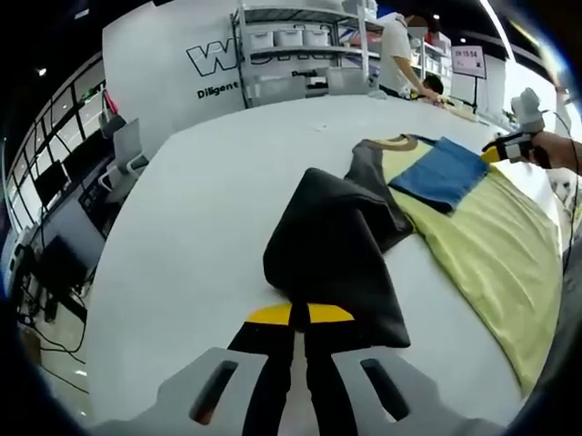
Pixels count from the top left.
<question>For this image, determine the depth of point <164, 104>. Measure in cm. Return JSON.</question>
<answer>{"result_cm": 165.0}</answer>
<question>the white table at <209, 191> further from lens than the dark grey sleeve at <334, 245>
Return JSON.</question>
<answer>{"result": true}</answer>
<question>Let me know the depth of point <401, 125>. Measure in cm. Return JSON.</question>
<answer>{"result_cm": 43.1}</answer>
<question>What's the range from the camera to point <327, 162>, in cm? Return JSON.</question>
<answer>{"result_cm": 28.1}</answer>
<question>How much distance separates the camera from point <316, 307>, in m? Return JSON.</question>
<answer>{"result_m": 0.097}</answer>
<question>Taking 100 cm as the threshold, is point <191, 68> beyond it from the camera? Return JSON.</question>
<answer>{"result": true}</answer>
